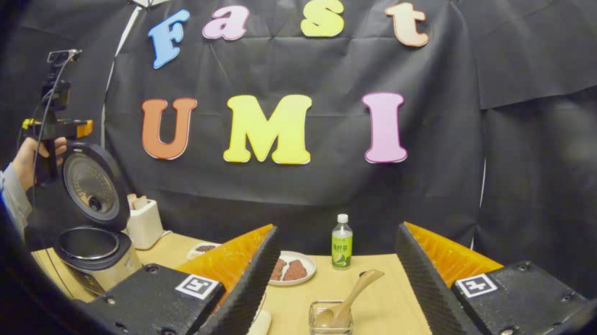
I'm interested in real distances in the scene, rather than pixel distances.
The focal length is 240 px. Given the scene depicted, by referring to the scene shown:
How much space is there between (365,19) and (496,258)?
4.435 ft

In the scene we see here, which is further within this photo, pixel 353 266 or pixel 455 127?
pixel 455 127

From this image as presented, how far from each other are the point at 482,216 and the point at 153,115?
5.249 ft

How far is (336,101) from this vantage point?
0.884 m

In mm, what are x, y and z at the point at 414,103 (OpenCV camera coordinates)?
(458, -280, 810)

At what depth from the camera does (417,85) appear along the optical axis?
79.9 centimetres

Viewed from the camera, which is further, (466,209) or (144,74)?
(144,74)

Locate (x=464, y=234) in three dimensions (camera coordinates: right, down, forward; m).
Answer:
(0.706, 0.370, 0.808)

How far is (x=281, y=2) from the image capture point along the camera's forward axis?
879 mm

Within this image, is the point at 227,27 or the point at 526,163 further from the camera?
the point at 227,27

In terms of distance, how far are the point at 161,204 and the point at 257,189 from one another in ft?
1.661

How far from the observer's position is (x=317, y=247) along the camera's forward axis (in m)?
0.913

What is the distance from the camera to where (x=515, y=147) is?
0.586 m

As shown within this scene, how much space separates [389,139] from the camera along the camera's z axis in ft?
2.773

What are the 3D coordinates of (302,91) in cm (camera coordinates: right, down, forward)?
(1.1, -34.8, 90.4)

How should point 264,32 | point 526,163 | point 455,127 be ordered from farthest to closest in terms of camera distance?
point 264,32 → point 455,127 → point 526,163

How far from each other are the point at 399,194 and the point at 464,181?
294mm

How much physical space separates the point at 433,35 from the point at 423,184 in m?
0.783

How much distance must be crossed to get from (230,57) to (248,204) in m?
0.740

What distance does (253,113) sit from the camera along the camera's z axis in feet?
3.059

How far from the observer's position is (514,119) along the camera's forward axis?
0.579 metres

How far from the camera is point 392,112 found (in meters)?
0.836

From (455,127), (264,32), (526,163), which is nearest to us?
(526,163)
